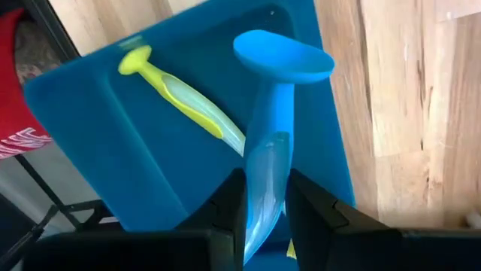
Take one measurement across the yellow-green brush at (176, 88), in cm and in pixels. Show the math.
Physical span ~ 10.5 cm
Edge pixels: (126, 54), (241, 132)
Apparent span = sqrt((241 - 126)**2 + (132 - 54)**2) = 139 px
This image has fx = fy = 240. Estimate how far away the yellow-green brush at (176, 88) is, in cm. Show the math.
Distance from the camera = focal length * physical span / apparent span = 240 * 10.5 / 139 = 18.1 cm
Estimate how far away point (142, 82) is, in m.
0.213
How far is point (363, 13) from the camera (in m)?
0.166
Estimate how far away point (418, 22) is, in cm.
16.4
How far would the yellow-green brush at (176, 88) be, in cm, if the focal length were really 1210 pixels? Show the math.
Distance from the camera = focal length * physical span / apparent span = 1210 * 10.5 / 139 = 91.4 cm
